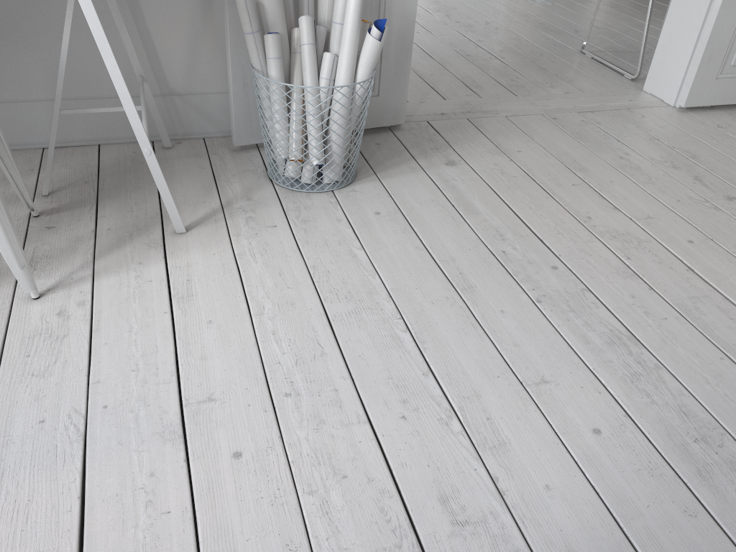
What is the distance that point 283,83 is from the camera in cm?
176

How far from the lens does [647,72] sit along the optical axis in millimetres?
3266

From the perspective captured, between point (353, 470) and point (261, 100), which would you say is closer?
point (353, 470)

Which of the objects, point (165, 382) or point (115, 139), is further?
point (115, 139)

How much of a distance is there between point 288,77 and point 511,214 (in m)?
0.80

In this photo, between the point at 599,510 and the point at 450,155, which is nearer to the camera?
the point at 599,510

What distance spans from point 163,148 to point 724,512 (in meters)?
1.90

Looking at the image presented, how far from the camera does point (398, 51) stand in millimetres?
2251

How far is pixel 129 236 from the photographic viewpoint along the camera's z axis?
1.72 metres

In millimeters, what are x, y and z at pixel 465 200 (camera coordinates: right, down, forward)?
(308, -233, 2018)

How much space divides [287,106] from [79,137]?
74 cm

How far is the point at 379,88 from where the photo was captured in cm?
230

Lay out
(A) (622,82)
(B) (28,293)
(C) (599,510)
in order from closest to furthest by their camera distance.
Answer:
(C) (599,510) → (B) (28,293) → (A) (622,82)

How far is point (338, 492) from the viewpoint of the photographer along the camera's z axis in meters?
1.11

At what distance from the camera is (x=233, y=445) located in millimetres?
1179

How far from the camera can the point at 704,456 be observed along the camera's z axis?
123 cm

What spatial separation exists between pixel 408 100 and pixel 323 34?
0.84 meters

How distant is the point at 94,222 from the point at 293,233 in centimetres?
55

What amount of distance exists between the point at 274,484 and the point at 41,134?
5.19 ft

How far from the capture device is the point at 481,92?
2.86 m

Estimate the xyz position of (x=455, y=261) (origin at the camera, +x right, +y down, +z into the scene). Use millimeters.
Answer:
(237, -34, 1730)

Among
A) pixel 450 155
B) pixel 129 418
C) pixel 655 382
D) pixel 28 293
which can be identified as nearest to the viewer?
pixel 129 418

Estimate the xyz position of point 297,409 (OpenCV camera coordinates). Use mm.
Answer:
(-140, 268, 1262)
